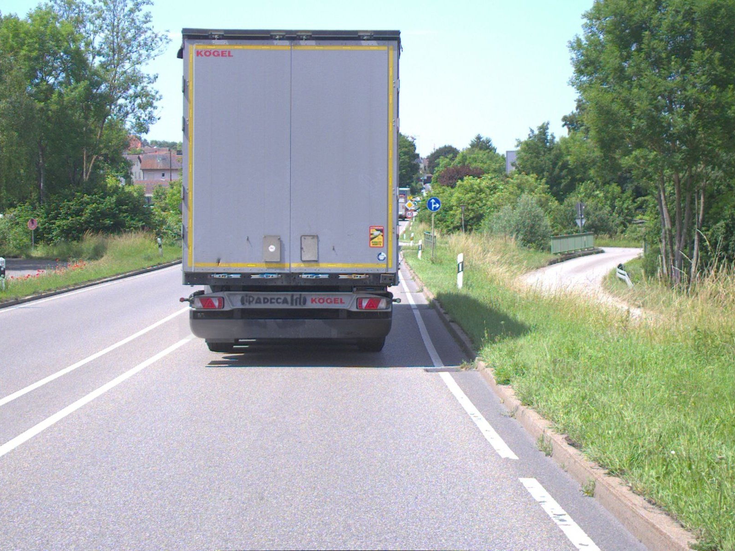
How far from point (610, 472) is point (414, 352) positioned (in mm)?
11298

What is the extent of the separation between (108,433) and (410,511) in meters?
4.06

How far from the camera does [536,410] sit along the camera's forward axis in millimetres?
13186

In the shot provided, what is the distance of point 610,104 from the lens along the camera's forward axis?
181ft

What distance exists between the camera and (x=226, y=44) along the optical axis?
17.9 metres

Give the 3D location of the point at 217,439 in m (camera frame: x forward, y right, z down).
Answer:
(12.23, -1.16, 1.27)

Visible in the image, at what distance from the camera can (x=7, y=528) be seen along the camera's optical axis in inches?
330

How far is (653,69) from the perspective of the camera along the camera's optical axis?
2197 inches

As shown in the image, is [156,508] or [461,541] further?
[156,508]

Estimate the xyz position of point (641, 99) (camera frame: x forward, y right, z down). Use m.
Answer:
(55.35, 9.63, -6.13)

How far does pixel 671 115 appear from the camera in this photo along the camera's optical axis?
58.0 metres

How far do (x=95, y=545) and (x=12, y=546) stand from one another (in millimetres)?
413

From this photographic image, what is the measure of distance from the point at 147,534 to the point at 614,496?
2.76m

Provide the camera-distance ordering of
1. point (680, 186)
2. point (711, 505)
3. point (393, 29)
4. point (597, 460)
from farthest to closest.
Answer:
point (680, 186)
point (393, 29)
point (597, 460)
point (711, 505)

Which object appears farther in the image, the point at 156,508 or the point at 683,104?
the point at 683,104

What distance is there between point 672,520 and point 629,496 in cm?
77

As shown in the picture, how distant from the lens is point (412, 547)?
802cm

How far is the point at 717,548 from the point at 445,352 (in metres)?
13.7

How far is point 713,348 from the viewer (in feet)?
52.0

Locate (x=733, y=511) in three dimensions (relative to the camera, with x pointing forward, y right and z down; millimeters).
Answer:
(7589, 1758, 1125)

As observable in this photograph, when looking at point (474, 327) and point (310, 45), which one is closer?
point (310, 45)

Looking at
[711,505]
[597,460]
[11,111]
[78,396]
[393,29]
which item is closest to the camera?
[711,505]

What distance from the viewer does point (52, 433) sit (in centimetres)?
1226
